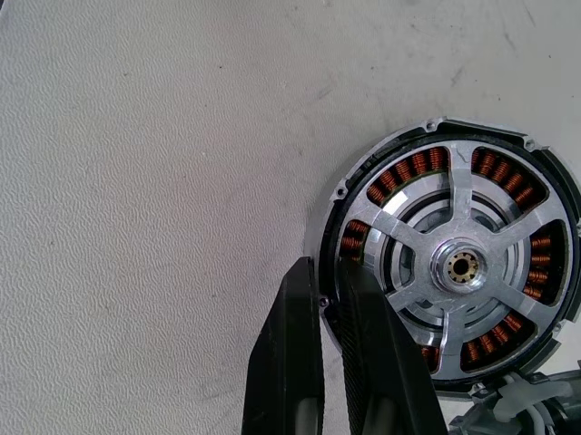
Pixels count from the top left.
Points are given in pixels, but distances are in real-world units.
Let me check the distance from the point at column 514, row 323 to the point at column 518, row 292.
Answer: around 1.0 centimeters
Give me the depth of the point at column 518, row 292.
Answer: around 9.4 centimeters
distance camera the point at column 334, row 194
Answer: around 9.6 centimeters
